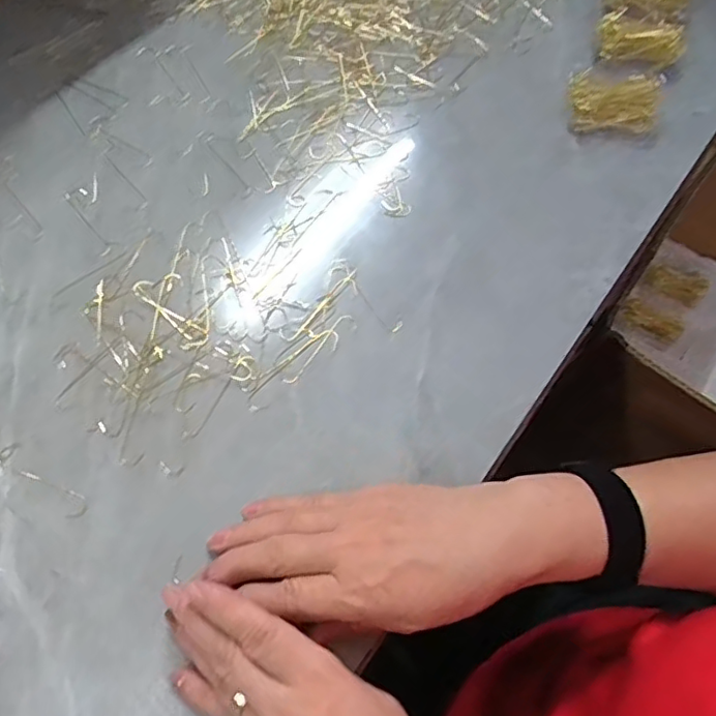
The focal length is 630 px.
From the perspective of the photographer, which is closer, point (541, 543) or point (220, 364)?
point (541, 543)

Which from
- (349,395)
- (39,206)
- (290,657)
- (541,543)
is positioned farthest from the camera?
(39,206)

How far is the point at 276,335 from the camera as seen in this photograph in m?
0.406

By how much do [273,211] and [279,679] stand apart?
302 mm

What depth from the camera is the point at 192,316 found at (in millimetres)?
409

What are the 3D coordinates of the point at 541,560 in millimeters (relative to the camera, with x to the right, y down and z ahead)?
(90, 99, 307)

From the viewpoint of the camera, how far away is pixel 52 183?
452 millimetres

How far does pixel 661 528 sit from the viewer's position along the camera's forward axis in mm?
337

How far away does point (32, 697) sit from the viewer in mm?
316

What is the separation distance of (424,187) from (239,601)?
30.8cm

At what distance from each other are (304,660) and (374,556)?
56mm

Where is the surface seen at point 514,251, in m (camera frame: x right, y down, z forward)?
(0.110, -0.074, 0.440)

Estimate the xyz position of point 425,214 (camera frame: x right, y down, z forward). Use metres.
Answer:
(0.049, -0.103, 0.452)

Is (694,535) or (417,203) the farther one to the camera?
(417,203)

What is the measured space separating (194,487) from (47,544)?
8.3 cm

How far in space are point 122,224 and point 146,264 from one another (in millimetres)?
44

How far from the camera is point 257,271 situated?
16.78 inches

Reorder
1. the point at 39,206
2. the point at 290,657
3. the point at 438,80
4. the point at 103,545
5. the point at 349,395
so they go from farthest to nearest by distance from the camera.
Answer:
1. the point at 438,80
2. the point at 39,206
3. the point at 349,395
4. the point at 103,545
5. the point at 290,657

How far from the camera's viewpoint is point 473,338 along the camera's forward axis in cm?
41.4

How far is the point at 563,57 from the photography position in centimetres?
51.8

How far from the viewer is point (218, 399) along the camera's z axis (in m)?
0.385

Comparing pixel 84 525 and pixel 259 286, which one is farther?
pixel 259 286

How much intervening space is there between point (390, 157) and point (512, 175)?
0.092 metres
